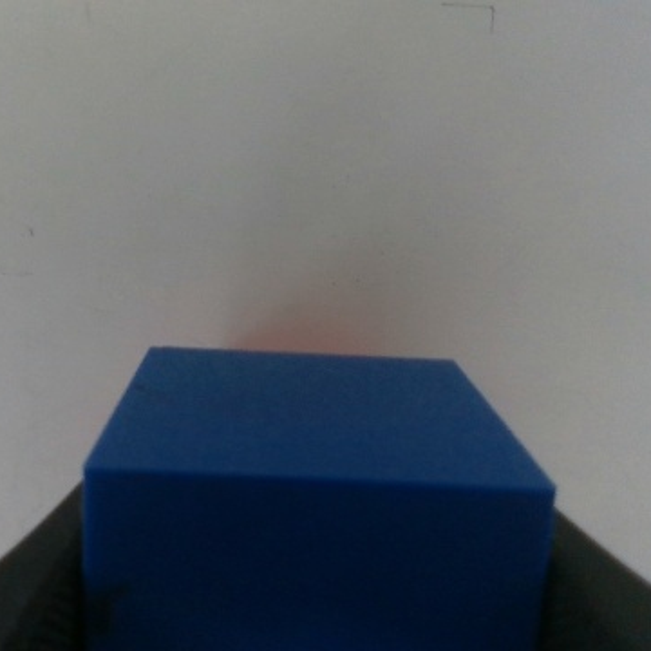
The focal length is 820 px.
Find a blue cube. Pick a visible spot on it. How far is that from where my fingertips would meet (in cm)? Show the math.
Where the fingertips would meet: pixel (297, 541), depth ~ 11.9 cm
Blue cube: pixel (317, 498), depth ~ 9.9 cm
Forward = object depth - fingertip depth = 9.9 - 11.9 = -2.0 cm
Right of the fingertips ~ 0.1 cm
Down from the fingertips ~ -1.0 cm
Straight-line distance = sqrt(forward**2 + right**2 + down**2) = sqrt((-2.0)**2 + 0.1**2 + (-1.0)**2) = 2.2 cm
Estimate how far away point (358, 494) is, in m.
0.10
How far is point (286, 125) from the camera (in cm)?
22.8
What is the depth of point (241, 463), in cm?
10.2
